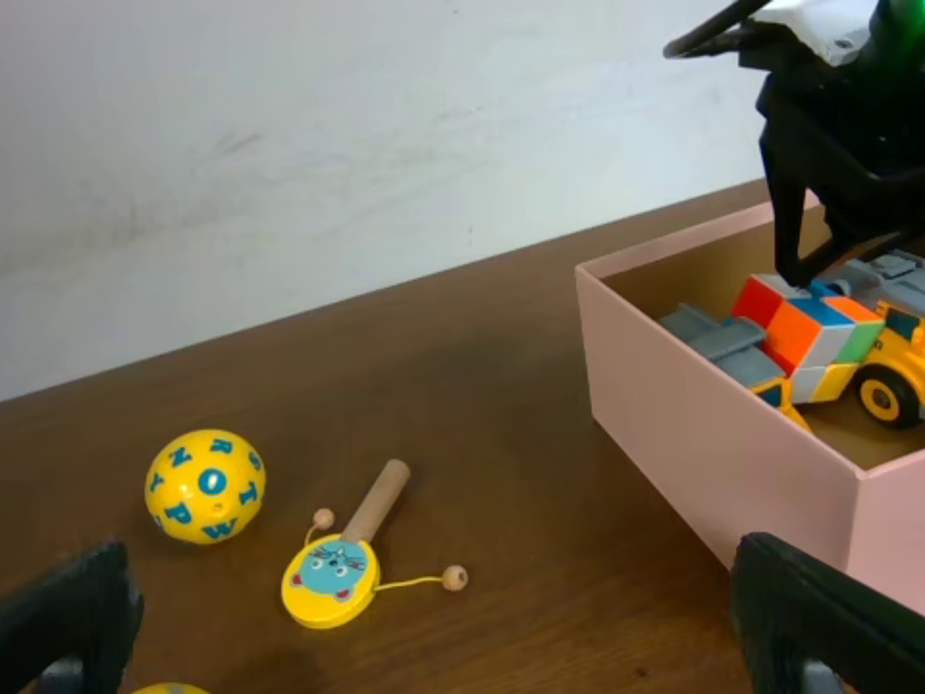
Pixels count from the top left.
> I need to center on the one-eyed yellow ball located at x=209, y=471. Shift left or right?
left
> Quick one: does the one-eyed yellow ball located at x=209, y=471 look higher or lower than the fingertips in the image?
higher
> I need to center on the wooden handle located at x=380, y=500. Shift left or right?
left
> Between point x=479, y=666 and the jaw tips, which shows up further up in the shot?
the jaw tips
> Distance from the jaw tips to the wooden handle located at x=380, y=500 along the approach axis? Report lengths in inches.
8.0
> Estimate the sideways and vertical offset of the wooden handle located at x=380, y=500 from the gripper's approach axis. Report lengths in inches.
left by 1.3, down by 6.1
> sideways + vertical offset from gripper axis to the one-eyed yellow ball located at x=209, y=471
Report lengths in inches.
left by 4.8, down by 5.2
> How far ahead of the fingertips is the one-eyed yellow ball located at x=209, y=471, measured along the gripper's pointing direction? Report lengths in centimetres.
19.8
